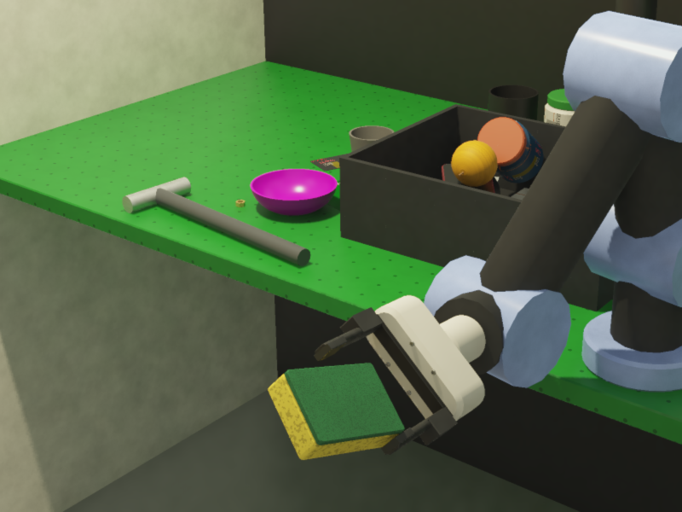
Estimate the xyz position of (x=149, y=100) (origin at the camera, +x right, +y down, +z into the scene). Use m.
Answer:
(-0.368, -0.299, 2.361)

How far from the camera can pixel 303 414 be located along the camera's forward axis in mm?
1026

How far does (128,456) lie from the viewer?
2.589 metres

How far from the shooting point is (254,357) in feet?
9.309

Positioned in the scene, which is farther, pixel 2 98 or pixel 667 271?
pixel 2 98

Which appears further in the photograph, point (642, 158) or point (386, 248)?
point (386, 248)

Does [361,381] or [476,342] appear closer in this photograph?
[361,381]

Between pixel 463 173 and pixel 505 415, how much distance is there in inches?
36.99

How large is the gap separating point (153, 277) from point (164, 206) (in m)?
0.686

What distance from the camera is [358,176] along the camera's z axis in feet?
5.552

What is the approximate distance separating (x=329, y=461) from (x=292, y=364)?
317 millimetres

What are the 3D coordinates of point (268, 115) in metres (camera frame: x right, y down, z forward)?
(-0.134, -0.258, 2.265)

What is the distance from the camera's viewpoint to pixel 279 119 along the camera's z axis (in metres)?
2.242

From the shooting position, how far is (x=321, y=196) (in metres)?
1.791

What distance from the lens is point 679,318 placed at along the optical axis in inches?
53.30

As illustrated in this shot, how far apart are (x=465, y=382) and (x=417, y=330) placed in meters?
0.068

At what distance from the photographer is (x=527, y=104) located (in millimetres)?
2014

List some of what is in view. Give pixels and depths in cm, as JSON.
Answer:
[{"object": "hammer", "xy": [214, 219], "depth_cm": 176.5}, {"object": "sponge", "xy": [335, 410], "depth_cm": 104.8}]
